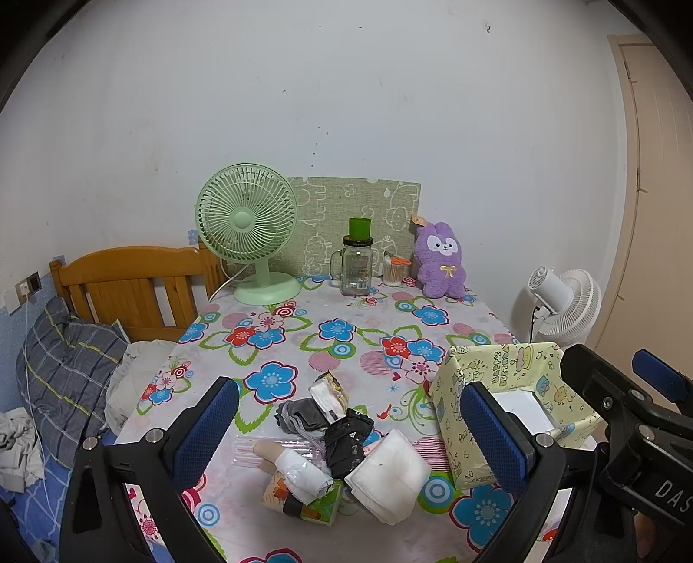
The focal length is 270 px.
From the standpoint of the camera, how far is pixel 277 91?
0.577m

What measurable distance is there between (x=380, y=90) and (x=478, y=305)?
638mm

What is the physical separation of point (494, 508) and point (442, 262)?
0.571m

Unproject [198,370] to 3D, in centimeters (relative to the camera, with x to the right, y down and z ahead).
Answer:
(-24.9, 14.5, 38.0)

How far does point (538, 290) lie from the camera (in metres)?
0.687

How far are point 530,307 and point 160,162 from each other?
1401 millimetres

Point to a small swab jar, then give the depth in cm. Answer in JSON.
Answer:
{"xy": [394, 271], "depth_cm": 71.0}

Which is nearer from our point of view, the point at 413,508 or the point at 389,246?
the point at 413,508

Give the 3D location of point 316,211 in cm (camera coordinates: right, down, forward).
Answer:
(-8.3, -19.4, 72.0)

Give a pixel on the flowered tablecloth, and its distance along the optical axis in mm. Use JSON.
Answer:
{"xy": [338, 304], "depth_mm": 619}

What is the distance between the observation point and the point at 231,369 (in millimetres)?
394

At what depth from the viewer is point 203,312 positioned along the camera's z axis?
0.562 meters

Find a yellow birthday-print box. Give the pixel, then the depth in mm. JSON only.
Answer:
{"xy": [511, 373], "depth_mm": 316}

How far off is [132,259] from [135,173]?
28.7 cm

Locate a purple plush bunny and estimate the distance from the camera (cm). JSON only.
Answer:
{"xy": [440, 260], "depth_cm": 66.0}

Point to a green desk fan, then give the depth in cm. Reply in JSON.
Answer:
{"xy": [246, 230], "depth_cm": 49.4}

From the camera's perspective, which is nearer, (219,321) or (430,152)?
(219,321)

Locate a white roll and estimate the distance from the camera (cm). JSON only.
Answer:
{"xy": [303, 473], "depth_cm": 20.5}

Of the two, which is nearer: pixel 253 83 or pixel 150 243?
pixel 253 83

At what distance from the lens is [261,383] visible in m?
0.371

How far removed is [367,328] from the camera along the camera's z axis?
527 millimetres

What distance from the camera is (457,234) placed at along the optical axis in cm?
76.3

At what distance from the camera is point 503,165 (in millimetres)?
679
